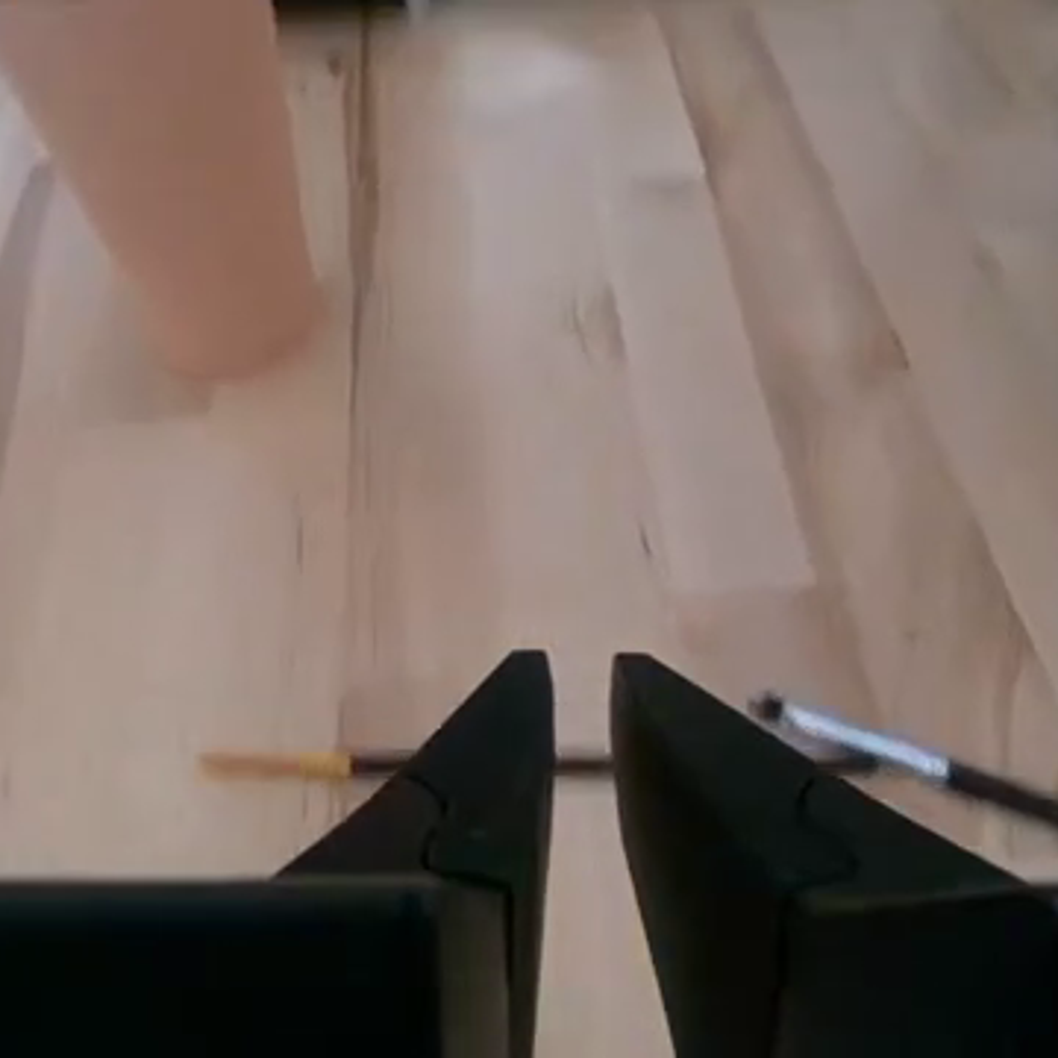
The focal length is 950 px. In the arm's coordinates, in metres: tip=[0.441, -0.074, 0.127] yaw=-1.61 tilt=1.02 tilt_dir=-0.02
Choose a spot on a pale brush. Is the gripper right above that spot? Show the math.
Pale brush: at (318, 768)
Spot straight below the gripper: (566, 988)
Offset right in the image ~ -0.061 m
Offset up in the image ~ 0.053 m
Image right, in the arm's axes = (cos(yaw), sin(yaw)) = (cos(-1.61), sin(-1.61)) = (-0.039, -0.999)
Image up, in the arm's axes = (-sin(yaw), cos(yaw)) = (0.999, -0.039)
Move = offset right * image right + offset up * image up = -0.061 * (-0.039, -0.999) + 0.053 * (0.999, -0.039) = (0.055, 0.059) m
Target = tip + move = (0.441, -0.074) + (0.055, 0.059) = (0.496, -0.015) m
Distance to move = sqrt(0.055**2 + 0.059**2) = 0.081 m
Lined up (within 0.02 m)? 0.081 >= 0.02, so no
